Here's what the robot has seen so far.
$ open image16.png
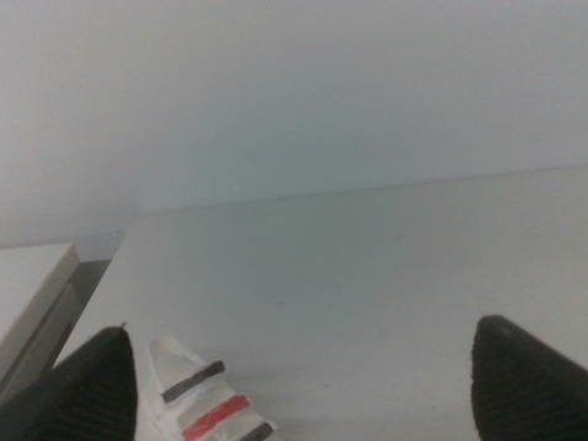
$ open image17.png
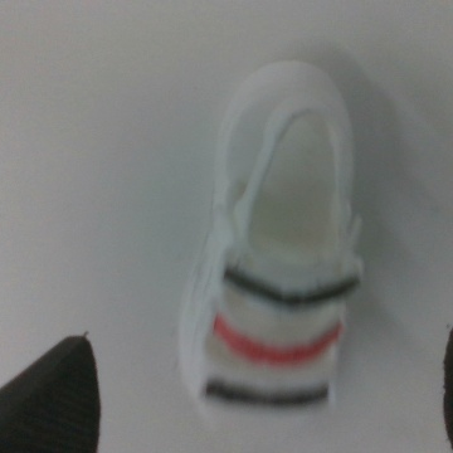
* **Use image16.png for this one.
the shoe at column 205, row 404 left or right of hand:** left
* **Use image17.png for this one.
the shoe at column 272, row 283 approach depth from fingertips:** 1.9in
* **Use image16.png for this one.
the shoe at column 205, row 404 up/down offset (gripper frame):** down: 5.1in
